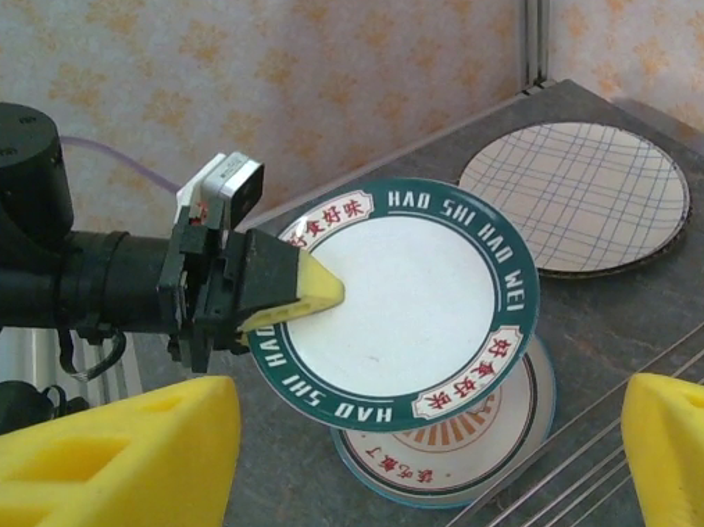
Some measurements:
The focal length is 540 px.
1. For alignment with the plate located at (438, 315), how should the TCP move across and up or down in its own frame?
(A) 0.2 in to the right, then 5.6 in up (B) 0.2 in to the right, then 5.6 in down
(B)
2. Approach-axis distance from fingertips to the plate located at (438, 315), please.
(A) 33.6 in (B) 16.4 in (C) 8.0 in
(C)
